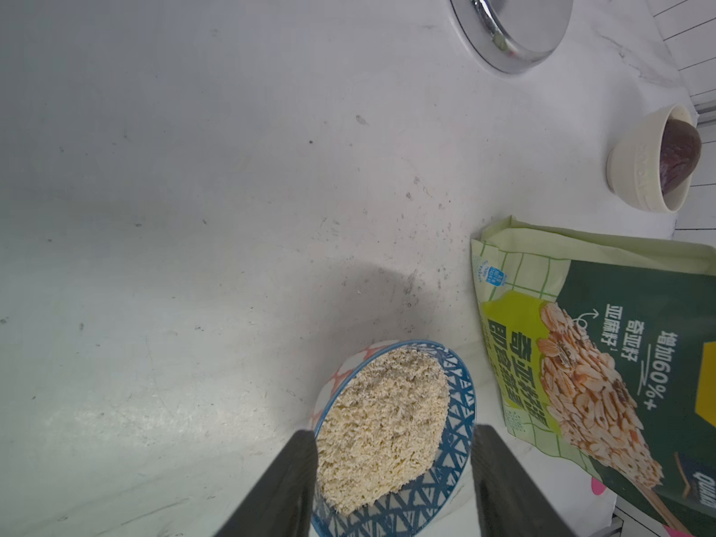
Query: How far is the breakfast bowl near 456,418 from my fingertips? Report lengths in mm. Leave out the unit.
Result: 136
